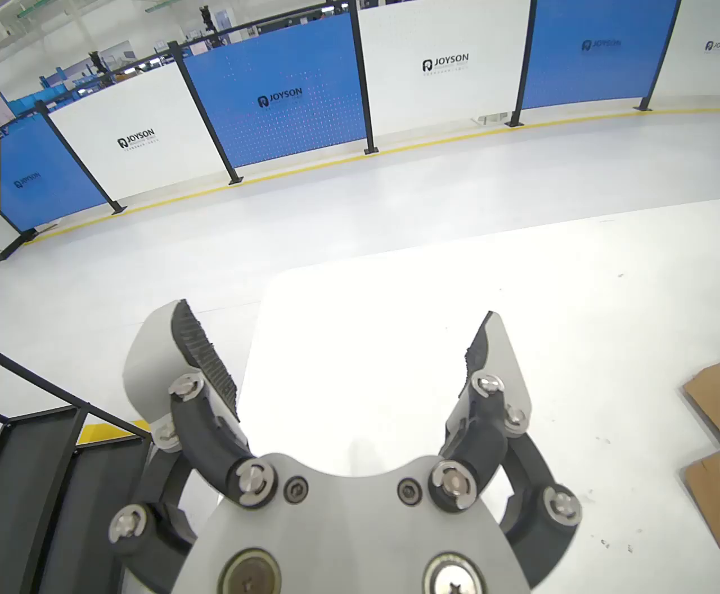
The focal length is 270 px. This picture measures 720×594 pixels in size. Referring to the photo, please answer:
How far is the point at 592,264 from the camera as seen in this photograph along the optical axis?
39.3 cm

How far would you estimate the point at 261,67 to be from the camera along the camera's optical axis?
202.7cm

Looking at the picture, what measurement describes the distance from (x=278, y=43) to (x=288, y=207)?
48.63 inches

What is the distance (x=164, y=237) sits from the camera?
7.258ft

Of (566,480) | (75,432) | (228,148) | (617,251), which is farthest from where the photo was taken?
(228,148)

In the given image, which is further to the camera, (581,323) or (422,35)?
(422,35)

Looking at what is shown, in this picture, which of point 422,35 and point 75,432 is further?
point 422,35

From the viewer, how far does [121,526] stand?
0.200ft

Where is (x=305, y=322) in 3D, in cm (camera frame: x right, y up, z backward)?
(-6.8, -2.7, -40.4)

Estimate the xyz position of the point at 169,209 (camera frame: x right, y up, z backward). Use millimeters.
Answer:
(-1764, 925, -2547)

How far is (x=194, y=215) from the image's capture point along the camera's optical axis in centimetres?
238.1

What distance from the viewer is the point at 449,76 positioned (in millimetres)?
2226

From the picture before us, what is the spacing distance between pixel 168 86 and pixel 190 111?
219mm

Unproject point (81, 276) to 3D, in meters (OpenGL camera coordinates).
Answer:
(-2.183, 0.228, -2.057)

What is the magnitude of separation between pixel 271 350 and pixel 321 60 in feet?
8.56

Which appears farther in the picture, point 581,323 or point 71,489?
point 71,489

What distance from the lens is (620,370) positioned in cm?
28.5

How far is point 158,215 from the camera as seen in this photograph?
251.2 cm

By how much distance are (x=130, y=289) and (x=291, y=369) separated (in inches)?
81.35

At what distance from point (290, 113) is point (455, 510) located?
2.86 m

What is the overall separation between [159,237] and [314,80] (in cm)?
184.2

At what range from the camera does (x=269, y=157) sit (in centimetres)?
253.5

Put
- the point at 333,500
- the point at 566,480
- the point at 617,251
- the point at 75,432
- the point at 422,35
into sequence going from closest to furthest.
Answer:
the point at 333,500
the point at 566,480
the point at 617,251
the point at 75,432
the point at 422,35
